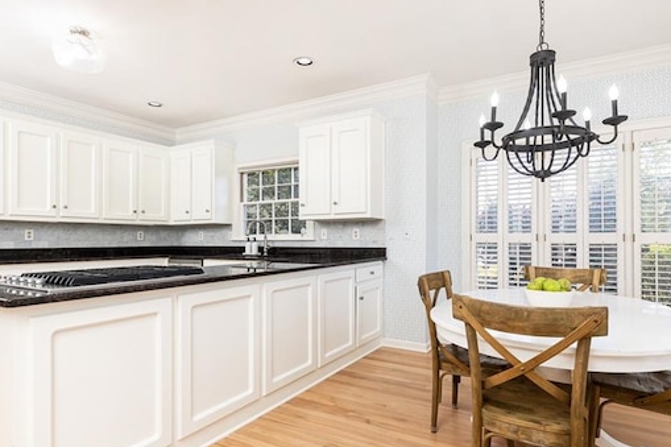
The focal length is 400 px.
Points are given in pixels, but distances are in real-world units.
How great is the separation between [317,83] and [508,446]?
3.37 m

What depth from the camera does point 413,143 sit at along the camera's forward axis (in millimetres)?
3910

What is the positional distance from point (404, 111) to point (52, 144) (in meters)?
3.51

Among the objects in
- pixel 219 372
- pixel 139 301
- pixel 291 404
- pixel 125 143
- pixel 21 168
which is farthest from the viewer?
pixel 125 143

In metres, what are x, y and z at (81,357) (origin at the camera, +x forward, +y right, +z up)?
(1.58, -0.98, -0.52)

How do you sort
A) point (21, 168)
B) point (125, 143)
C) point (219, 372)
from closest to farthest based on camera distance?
point (219, 372) < point (21, 168) < point (125, 143)

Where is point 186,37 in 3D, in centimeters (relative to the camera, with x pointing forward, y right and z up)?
(308, -111, 140)

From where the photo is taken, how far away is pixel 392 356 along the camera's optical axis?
143 inches

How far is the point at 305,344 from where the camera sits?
9.41 feet

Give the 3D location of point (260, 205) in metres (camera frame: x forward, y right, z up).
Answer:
(5.12, -0.94, 0.23)

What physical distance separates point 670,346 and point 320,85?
3474 millimetres

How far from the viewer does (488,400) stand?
64.2 inches

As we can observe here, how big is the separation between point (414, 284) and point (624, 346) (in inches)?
98.1

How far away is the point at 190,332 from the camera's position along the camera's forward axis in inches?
78.6

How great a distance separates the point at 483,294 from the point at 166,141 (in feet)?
15.9

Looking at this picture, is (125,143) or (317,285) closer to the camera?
(317,285)

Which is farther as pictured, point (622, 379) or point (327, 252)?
point (327, 252)

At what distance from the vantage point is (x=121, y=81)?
395cm

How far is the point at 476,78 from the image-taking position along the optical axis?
12.5ft

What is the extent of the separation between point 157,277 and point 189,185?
10.9ft

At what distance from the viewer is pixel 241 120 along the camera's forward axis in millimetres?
5101

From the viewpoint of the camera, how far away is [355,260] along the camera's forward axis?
3.70 metres

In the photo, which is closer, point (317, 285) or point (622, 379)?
point (622, 379)
